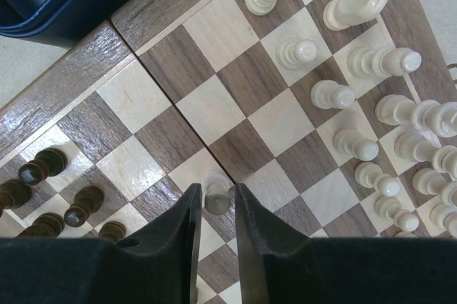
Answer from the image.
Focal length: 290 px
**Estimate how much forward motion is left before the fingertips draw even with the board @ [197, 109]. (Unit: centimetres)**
4.2 cm

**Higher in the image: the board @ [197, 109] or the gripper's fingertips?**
the board @ [197, 109]

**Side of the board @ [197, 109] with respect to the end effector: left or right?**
left

